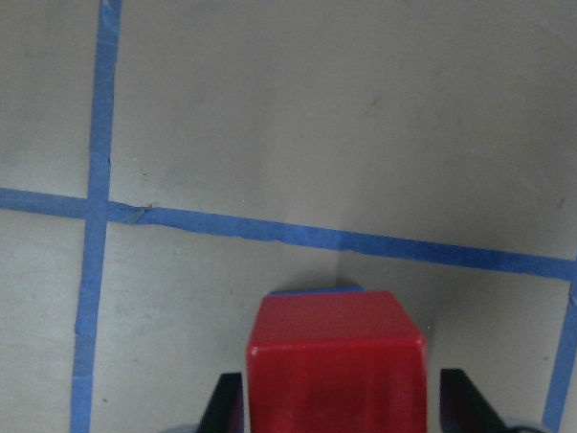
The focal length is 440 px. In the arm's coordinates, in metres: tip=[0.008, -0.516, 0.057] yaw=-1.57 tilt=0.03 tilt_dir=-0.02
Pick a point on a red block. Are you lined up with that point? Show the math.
Red block: pixel (338, 374)
Where the gripper would land: (340, 393)
Offset right in the image: about -0.003 m
Offset up in the image: about 0.019 m
Image right, in the arm's axes = (cos(yaw), sin(yaw)) = (cos(-1.57), sin(-1.57)) = (0.001, -1.000)
Image up, in the arm's axes = (-sin(yaw), cos(yaw)) = (1.000, 0.001)
Move = offset right * image right + offset up * image up = -0.003 * (0.001, -1.000) + 0.019 * (1.000, 0.001) = (0.019, 0.003) m
Target = tip + move = (0.008, -0.516) + (0.019, 0.003) = (0.027, -0.513) m
Distance to move = sqrt(0.019^2 + 0.003^2) = 0.019 m
Lined up (within 0.02 m)? 0.019 < 0.02, so yes
